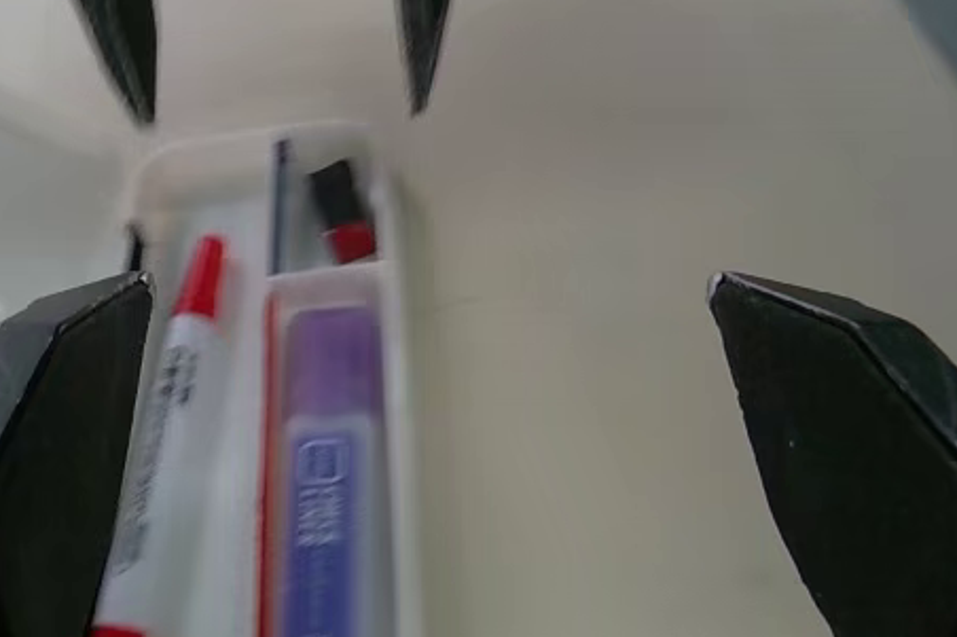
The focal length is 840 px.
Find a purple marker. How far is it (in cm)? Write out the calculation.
Pixel: (331, 566)
Edge pixels: (281, 517), (387, 522)
Apparent span = √((387 − 281)² + (522 − 517)²) = 106 px
Actual span ≈ 2.8 cm
Depth = focal length × actual span ÷ apparent span = 840 × 2.8 ÷ 106 = 22.2 cm
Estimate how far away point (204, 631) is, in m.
0.214
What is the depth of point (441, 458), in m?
0.230
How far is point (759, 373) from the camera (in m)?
0.094
